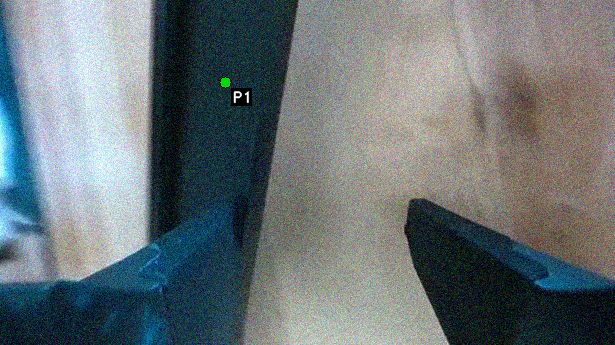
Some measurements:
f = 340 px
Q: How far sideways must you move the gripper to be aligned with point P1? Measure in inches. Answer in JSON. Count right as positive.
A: {"right_in": -1.5}
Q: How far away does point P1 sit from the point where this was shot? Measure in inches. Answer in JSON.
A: {"answer_in": 5.7}
